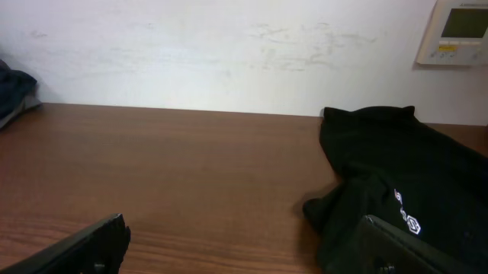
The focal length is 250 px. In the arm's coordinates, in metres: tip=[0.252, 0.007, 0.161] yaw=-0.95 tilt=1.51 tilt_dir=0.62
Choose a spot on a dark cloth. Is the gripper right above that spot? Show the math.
Dark cloth: at (392, 157)
Where the gripper would land: below the picture
Offset right in the picture ≈ 0.275 m
Offset up in the picture ≈ 0.310 m
Picture right, in the arm's axes = (cos(yaw), sin(yaw)) = (cos(-0.95), sin(-0.95)) = (0.582, -0.813)
Picture up, in the arm's axes = (-sin(yaw), cos(yaw)) = (0.813, 0.582)
Move = offset right × picture right + offset up × picture up = 0.275 × (0.582, -0.813) + 0.310 × (0.813, 0.582) = (0.412, -0.043) m
New position = tip + move = (0.252, 0.007) + (0.412, -0.043) = (0.664, -0.036) m
Length of the move = √(0.412² + (-0.043)²) = 0.414 m
Lined up (within 0.02 m)? 0.414 ≥ 0.02, so no
